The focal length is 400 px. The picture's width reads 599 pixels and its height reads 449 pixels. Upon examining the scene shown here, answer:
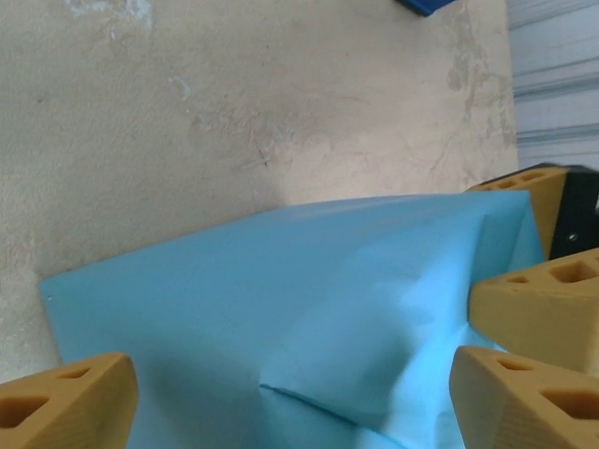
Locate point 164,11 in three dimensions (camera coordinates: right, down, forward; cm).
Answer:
(-7.2, -11.2, 20.5)

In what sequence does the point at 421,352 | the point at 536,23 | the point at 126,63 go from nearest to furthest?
the point at 421,352
the point at 126,63
the point at 536,23

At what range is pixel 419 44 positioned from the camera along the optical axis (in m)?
0.397

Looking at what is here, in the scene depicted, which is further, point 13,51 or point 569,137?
point 569,137

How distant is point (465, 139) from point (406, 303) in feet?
1.397

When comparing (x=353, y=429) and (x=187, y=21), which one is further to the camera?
(x=187, y=21)

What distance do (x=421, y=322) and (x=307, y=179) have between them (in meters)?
0.189

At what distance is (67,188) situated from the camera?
0.177 metres

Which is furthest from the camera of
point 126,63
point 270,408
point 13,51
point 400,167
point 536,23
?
point 536,23

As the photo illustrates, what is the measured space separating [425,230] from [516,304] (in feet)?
0.110

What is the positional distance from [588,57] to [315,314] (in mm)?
696

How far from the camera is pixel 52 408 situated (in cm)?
6.5

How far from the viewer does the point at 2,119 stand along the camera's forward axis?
0.517ft

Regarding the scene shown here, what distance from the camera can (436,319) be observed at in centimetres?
11.6

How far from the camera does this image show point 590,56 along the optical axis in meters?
0.588

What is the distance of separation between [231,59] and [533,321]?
207 millimetres

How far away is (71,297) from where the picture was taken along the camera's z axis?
0.144 meters

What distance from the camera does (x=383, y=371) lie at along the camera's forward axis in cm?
10.0

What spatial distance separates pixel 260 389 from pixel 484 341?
0.086 m

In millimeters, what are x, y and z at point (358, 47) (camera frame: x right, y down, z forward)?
(48, -145, 326)

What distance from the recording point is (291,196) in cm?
27.8

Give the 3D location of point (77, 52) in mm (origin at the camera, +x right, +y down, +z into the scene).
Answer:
(-102, -79, 177)

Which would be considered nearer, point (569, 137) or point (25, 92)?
point (25, 92)
